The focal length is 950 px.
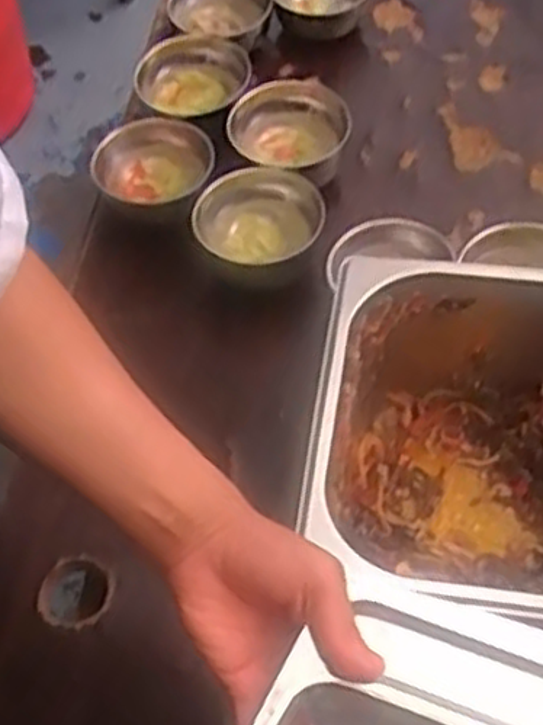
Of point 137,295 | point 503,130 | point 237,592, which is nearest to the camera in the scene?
point 237,592

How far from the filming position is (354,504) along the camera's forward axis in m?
0.71

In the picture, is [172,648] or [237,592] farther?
[172,648]

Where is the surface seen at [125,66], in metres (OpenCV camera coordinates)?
(-0.346, -0.698, 2.313)

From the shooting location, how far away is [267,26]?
3.659 ft

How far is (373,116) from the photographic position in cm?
104.3

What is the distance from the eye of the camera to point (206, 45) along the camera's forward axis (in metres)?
1.00

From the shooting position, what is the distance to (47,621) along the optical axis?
2.330 ft

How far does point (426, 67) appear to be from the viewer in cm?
107.9

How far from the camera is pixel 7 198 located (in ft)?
1.47

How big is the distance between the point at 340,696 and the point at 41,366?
215 mm

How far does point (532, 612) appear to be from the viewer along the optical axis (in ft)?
1.78

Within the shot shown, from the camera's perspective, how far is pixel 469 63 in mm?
1083

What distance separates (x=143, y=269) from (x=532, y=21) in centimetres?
58.1

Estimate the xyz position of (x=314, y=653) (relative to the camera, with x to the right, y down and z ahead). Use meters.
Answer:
(0.021, 0.142, 0.453)

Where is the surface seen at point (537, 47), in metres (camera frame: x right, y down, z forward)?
(0.302, -0.354, 1.107)

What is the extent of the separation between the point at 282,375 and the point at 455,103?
0.41 m

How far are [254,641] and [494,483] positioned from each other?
35.1 centimetres

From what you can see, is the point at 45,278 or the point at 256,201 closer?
the point at 45,278

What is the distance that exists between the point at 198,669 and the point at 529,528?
27.7 cm

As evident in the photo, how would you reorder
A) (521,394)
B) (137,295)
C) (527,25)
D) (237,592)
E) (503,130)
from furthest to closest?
1. (527,25)
2. (503,130)
3. (137,295)
4. (521,394)
5. (237,592)

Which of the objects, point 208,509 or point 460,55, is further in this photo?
point 460,55

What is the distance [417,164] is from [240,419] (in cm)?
35.5
